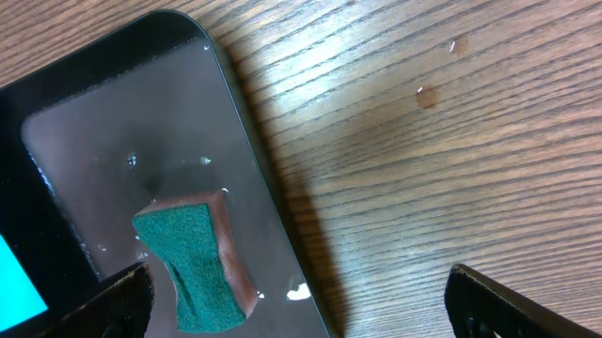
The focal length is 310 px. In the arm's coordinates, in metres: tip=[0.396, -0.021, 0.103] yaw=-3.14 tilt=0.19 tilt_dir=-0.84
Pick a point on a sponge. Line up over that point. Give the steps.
Sponge: pixel (182, 224)
Going straight down, the gripper lands at: (320, 175)
Error right in the picture ~ -0.083 m
Error up in the picture ~ -0.029 m
Picture right, in the arm's axes = (cos(yaw), sin(yaw)) = (cos(-3.14), sin(-3.14)) = (-1.000, -0.002)
Picture up, in the arm's axes = (-sin(yaw), cos(yaw)) = (0.002, -1.000)
Move = error right * picture right + error up * picture up = -0.083 * (-1.000, -0.002) + (-0.029) * (0.002, -1.000) = (0.083, 0.029) m
New position = tip + move = (0.396, -0.021) + (0.083, 0.029) = (0.479, 0.008) m
Length of the move = sqrt(0.083**2 + 0.029**2) = 0.088 m
Already lined up (within 0.02 m)? 0.088 >= 0.02, so no
